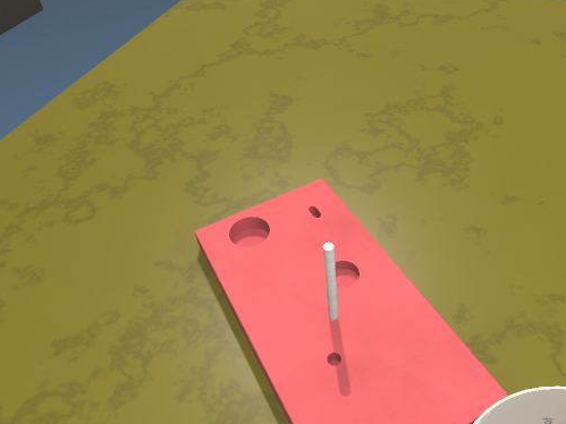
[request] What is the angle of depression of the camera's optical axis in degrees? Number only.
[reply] 45
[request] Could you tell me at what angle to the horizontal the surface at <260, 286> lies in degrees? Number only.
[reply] 0
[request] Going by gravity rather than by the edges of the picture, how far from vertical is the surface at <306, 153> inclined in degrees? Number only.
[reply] 90
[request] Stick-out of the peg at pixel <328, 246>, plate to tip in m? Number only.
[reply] 0.06
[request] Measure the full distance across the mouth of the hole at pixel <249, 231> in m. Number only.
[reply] 0.03
